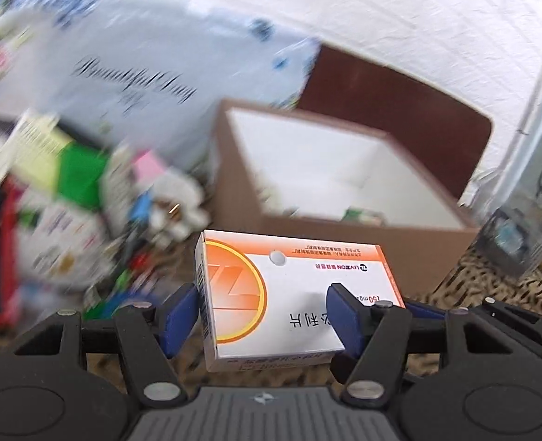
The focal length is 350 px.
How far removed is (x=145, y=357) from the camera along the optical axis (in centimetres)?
7.2

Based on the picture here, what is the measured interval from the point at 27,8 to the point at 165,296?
0.399 meters

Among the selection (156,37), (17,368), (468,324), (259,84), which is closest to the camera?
(17,368)

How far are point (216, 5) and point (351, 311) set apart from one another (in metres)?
0.426

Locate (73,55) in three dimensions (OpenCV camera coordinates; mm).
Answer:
(-257, -214, 360)

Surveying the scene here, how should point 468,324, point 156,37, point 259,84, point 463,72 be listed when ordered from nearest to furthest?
point 468,324 → point 156,37 → point 259,84 → point 463,72

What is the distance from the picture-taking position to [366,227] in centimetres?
30.7

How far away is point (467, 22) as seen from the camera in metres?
0.522

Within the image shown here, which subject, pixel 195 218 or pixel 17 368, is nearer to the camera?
pixel 17 368

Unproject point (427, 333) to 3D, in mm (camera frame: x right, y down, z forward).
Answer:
(46, 33, 91)

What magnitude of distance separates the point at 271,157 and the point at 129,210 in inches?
10.30

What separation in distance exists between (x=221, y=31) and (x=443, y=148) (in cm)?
48.8

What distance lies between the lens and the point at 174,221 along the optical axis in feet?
1.256

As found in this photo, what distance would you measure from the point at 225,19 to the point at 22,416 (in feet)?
1.514

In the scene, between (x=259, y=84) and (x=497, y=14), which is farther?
(x=497, y=14)

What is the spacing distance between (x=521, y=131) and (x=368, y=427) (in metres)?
1.018

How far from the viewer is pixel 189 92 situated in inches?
17.43

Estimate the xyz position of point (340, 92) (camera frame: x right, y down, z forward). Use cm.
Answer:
(10.9, -19.9, 50.7)

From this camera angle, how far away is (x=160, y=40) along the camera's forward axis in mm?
387

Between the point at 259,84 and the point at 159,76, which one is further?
the point at 259,84

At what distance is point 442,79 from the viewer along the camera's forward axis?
0.590 metres

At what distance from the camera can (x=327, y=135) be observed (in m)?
0.540

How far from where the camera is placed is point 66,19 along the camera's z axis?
12.83 inches
